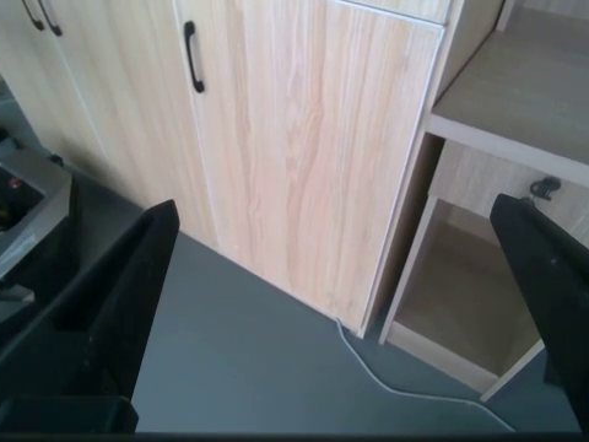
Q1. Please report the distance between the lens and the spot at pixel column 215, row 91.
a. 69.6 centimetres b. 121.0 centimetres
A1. a

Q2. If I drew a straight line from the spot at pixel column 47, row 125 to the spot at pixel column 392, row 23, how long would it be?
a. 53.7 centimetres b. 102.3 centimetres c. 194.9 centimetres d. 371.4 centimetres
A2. b

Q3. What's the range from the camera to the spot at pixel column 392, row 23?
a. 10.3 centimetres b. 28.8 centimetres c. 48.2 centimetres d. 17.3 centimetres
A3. c

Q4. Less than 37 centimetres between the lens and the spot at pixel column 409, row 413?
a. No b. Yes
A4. a

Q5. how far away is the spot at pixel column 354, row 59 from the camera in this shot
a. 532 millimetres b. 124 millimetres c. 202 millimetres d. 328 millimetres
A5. a

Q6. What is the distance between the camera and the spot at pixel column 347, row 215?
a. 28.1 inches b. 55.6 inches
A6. a

